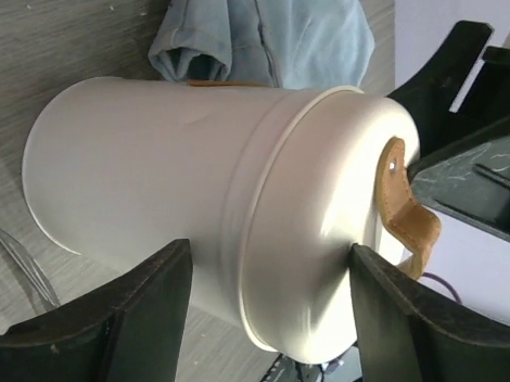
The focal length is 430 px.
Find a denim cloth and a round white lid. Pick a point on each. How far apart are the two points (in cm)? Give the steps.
Denim cloth: at (266, 11), depth ≈ 30.1 cm
Round white lid: at (314, 208), depth ≈ 13.3 cm
Gap in the image plane ≈ 13.8 cm
Depth gap = 30.1 − 13.3 = 16.8 cm
Total distance = √(gap in the image plane² + depth gap²) = √(13.8² + 16.8²) = 21.7 cm
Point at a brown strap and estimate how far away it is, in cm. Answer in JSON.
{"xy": [408, 220], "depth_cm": 16.0}
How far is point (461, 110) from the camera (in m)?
0.253
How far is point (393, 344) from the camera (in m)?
0.094
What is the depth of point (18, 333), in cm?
6.9
